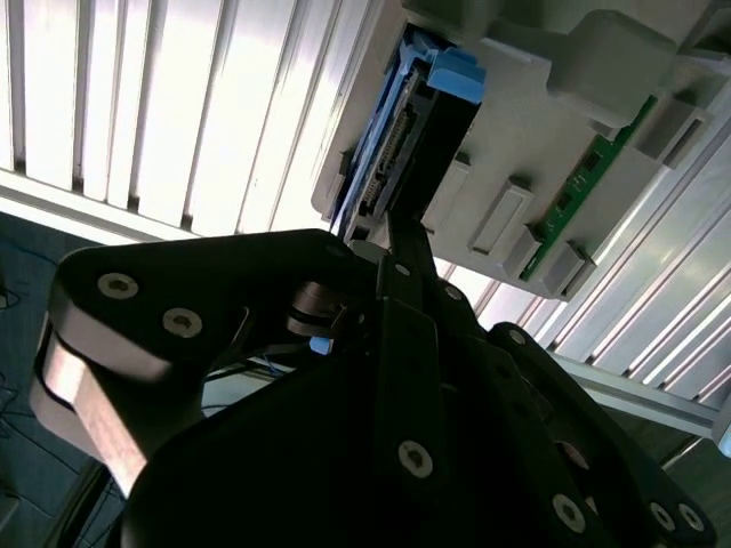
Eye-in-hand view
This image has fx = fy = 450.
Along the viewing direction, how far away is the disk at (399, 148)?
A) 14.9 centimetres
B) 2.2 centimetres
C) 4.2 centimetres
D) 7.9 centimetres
A) 14.9 centimetres
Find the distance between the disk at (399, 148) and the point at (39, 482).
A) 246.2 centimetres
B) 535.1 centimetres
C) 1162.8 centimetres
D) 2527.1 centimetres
A) 246.2 centimetres
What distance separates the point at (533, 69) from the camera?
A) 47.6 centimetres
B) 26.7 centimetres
B) 26.7 centimetres
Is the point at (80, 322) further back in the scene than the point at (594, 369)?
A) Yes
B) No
B) No
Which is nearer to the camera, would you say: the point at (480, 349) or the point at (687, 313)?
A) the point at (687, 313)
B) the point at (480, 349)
B) the point at (480, 349)
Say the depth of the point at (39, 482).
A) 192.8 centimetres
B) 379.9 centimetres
A) 192.8 centimetres
